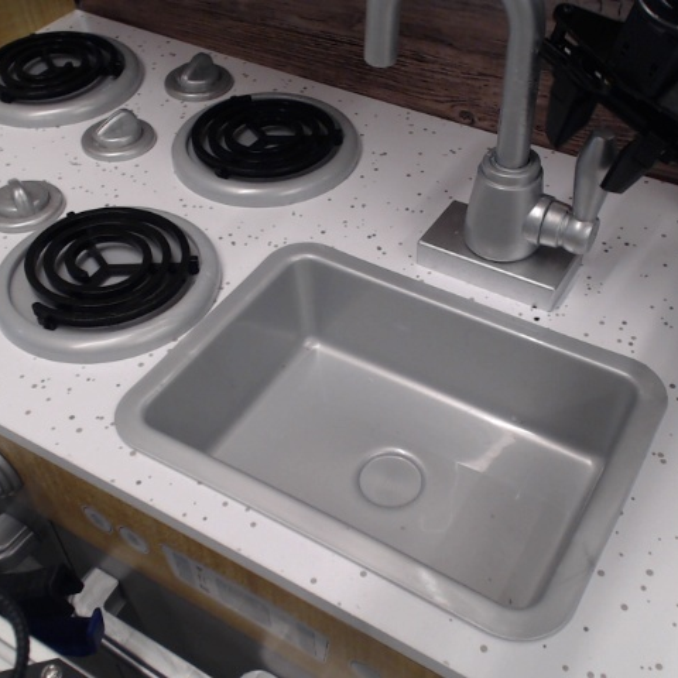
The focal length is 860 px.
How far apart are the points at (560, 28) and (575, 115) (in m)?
0.049
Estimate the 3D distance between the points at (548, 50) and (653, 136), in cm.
7.1
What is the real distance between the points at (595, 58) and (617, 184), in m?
0.068
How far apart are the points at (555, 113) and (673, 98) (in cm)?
6.4
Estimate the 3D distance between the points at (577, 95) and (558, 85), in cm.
1.0
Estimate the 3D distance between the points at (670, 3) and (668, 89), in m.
0.051
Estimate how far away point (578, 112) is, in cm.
45.5
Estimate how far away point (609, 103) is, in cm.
42.7
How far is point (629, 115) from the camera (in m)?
0.422
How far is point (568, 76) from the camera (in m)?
0.422
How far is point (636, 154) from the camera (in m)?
0.422
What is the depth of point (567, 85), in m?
0.426
